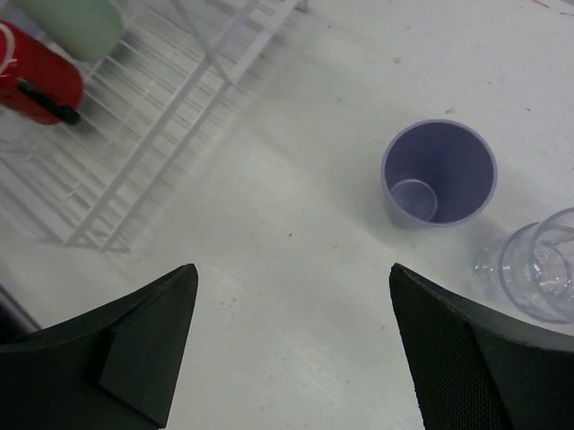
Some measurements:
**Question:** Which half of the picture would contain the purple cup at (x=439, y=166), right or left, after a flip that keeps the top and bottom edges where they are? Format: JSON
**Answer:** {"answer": "left"}

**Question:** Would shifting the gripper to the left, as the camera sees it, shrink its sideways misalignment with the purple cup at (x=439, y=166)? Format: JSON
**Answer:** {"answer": "no"}

